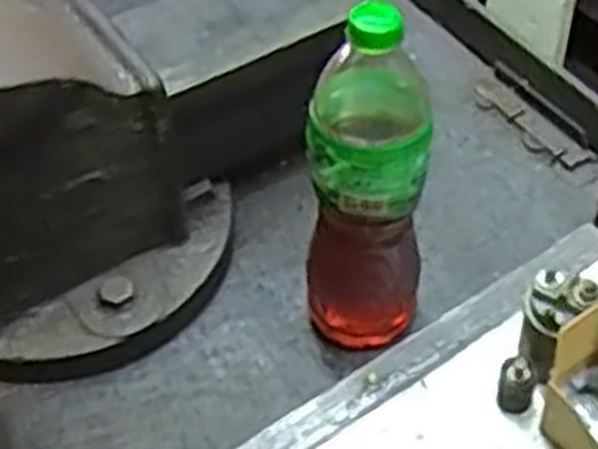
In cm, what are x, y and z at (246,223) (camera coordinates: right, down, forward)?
(-4.2, -0.1, 82.9)

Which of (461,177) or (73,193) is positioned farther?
(461,177)

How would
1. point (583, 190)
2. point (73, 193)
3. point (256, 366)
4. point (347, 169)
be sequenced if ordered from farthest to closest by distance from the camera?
point (583, 190) → point (256, 366) → point (73, 193) → point (347, 169)

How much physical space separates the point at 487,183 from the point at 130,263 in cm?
30.5

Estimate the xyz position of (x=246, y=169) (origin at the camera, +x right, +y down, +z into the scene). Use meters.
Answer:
(-0.042, -0.044, 0.831)

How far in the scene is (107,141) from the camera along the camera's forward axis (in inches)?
26.14

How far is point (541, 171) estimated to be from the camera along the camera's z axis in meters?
0.860

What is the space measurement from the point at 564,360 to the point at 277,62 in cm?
29.4

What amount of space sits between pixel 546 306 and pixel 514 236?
0.596 ft

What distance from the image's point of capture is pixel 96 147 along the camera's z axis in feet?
2.170

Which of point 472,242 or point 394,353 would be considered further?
point 472,242

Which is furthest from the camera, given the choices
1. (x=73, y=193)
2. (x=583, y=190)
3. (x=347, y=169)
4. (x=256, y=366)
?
(x=583, y=190)

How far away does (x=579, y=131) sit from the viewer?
86.4 cm

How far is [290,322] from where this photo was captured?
768 millimetres

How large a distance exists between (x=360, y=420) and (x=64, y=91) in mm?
281

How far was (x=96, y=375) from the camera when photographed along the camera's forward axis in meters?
0.739

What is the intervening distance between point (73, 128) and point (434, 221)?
0.321 m

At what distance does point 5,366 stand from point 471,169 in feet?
1.333

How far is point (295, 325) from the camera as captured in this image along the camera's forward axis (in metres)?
0.765

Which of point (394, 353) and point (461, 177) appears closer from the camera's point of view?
point (394, 353)

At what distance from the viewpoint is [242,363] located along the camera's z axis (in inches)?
29.44

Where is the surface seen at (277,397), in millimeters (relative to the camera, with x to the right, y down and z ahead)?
(-15, 121, 729)

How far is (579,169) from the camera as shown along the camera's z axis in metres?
0.854
